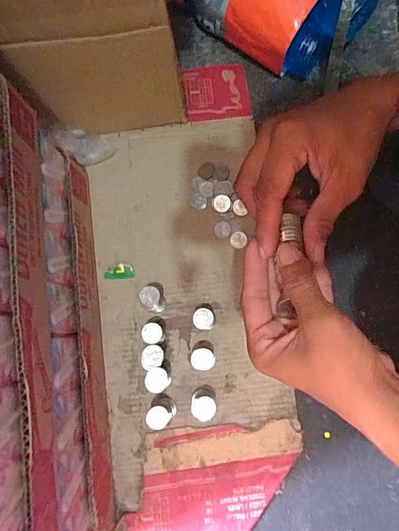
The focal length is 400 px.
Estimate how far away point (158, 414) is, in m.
0.426
